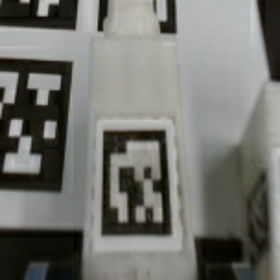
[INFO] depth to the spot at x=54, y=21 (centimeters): 17.4
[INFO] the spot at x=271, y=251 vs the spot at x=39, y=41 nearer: spot at x=271, y=251
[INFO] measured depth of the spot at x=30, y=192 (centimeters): 14.0
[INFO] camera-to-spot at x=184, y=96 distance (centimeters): 16.3
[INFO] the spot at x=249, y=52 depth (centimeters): 17.5
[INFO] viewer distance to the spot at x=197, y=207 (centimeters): 14.4
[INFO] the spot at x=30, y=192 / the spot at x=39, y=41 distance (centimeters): 5.5
